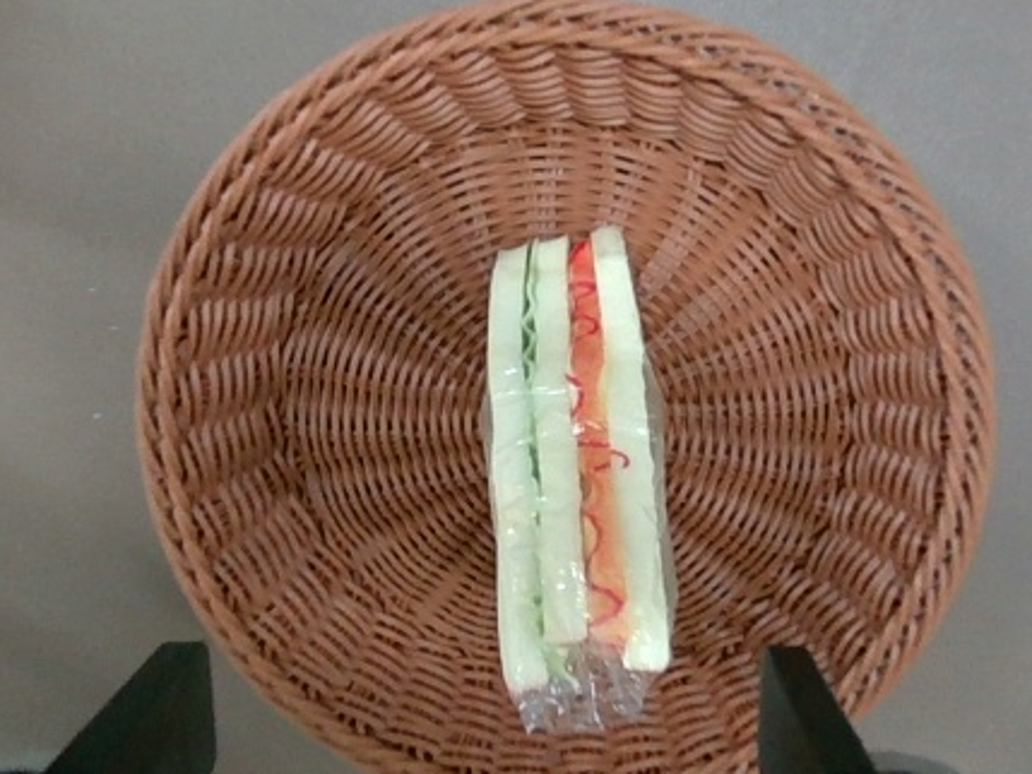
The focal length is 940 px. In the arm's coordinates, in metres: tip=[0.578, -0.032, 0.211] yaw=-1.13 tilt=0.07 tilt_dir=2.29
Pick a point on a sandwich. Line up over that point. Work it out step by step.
Sandwich: at (578, 457)
Where the gripper would land: (544, 468)
Error right in the image ≈ 0.010 m
Error up in the image ≈ 0.002 m
Image right, in the arm's axes = (cos(yaw), sin(yaw)) = (cos(-1.13), sin(-1.13)) = (0.427, -0.904)
Image up, in the arm's axes = (-sin(yaw), cos(yaw)) = (0.904, 0.427)
Move = error right × image right + error up × image up = 0.010 × (0.427, -0.904) + 0.002 × (0.904, 0.427) = (0.006, -0.008) m
Target = tip + move = (0.578, -0.032) + (0.006, -0.008) = (0.584, -0.040) m
Distance to move = √(0.006² + (-0.008)²) = 0.010 m
Lined up to begin with (within 0.02 m)? 0.010 < 0.02, so yes
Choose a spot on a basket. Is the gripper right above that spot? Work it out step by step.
Basket: at (318, 424)
Where the gripper would land: (544, 468)
Error right in the image ≈ -0.096 m
Error up in the image ≈ -0.009 m, after correcting for the viewing angle (in raw pixels, the point is above the landing spot)
Image right, in the arm's axes = (cos(yaw), sin(yaw)) = (cos(-1.13), sin(-1.13)) = (0.427, -0.904)
Image up, in the arm's axes = (-sin(yaw), cos(yaw)) = (0.904, 0.427)
Move = error right × image right + error up × image up = -0.096 × (0.427, -0.904) + (-0.009) × (0.904, 0.427) = (-0.049, 0.083) m
Target = tip + move = (0.578, -0.032) + (-0.049, 0.083) = (0.529, 0.051) m
Distance to move = √((-0.049)² + 0.083²) = 0.096 m
Lined up (within 0.02 m)? 0.096 ≥ 0.02, so no
